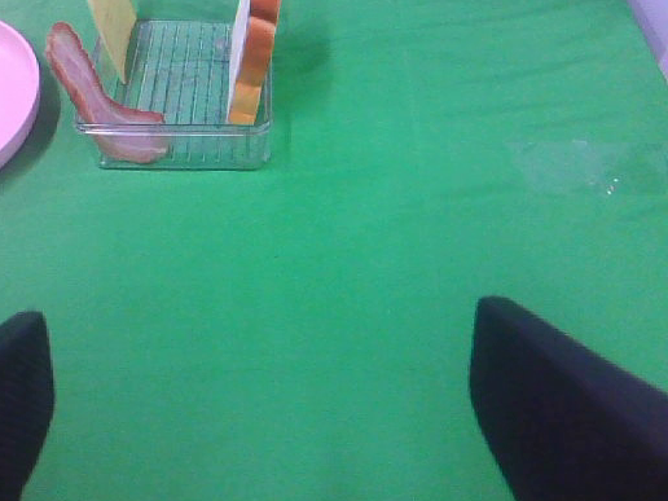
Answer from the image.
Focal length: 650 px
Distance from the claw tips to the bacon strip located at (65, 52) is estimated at 0.344 m.
